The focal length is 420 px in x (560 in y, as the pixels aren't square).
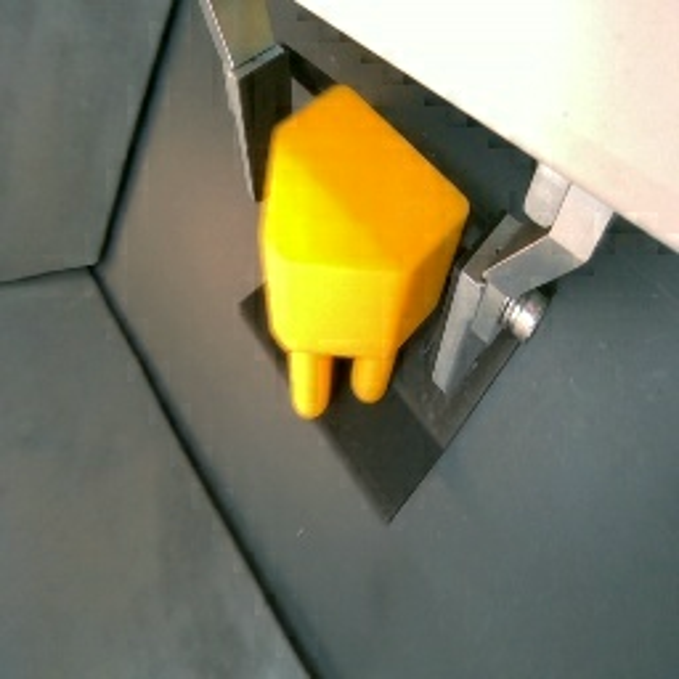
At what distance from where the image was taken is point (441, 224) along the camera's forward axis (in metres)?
0.130

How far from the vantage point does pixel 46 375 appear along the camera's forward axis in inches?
13.32

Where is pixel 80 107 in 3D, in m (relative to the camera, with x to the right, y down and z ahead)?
(-0.191, -0.133, 0.312)

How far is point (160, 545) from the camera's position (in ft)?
0.951

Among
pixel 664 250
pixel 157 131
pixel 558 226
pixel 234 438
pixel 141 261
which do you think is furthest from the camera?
pixel 141 261

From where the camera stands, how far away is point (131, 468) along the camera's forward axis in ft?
1.014

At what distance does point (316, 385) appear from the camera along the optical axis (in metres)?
0.190

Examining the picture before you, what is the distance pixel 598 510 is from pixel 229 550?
224 mm

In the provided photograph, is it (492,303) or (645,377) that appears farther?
(645,377)

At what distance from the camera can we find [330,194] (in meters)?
0.132

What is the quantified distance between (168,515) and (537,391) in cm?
25.0

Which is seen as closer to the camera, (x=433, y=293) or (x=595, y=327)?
(x=433, y=293)

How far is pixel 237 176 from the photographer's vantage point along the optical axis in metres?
0.277

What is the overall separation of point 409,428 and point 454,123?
4.54 inches

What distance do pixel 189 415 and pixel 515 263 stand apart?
277mm

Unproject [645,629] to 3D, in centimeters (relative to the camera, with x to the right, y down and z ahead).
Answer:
(13.2, 9.2, 17.3)

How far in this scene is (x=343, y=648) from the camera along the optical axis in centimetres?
25.8

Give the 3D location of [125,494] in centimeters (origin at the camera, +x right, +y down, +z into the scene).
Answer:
(-15.1, 8.6, 30.2)

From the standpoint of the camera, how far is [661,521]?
167mm

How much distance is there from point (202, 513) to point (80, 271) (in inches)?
8.29

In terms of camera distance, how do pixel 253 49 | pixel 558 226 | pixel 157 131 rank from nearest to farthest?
pixel 558 226 < pixel 253 49 < pixel 157 131

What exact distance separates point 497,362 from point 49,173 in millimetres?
353

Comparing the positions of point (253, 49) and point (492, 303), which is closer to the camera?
point (492, 303)
